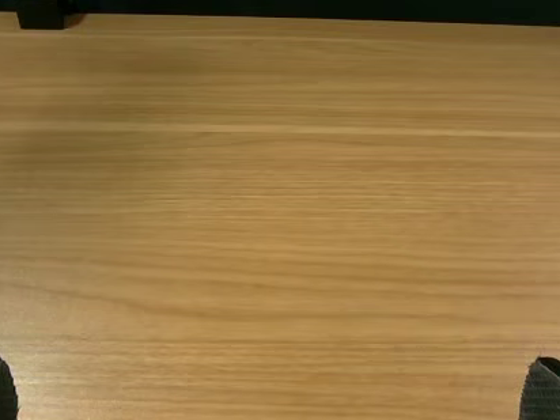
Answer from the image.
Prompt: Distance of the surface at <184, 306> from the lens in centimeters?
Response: About 27.8 cm.

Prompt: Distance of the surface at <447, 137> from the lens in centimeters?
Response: About 41.3 cm.

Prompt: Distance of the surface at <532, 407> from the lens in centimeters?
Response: About 9.4 cm.

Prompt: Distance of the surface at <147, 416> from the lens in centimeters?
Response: About 23.2 cm.

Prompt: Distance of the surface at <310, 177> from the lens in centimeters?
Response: About 36.7 cm.

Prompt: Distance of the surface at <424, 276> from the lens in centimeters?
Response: About 30.2 cm.

